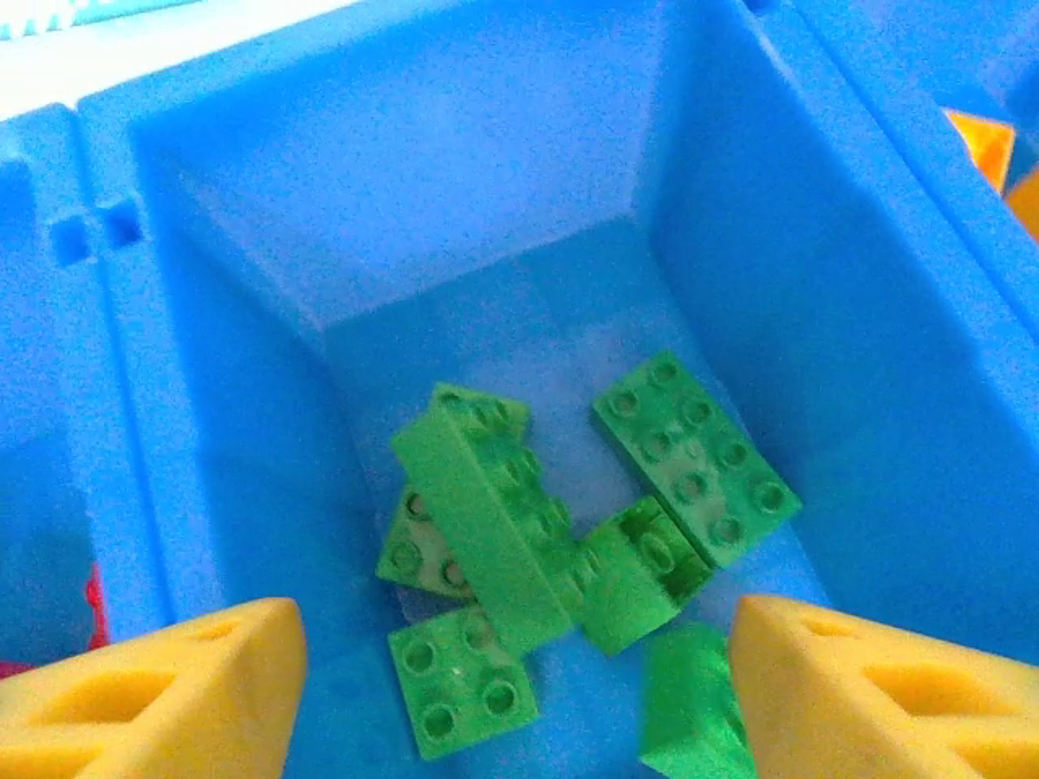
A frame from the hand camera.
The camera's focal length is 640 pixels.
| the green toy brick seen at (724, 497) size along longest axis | 63 millimetres |
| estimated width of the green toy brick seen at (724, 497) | 33 millimetres |
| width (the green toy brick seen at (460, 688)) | 29 millimetres |
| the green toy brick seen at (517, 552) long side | 65 millimetres |
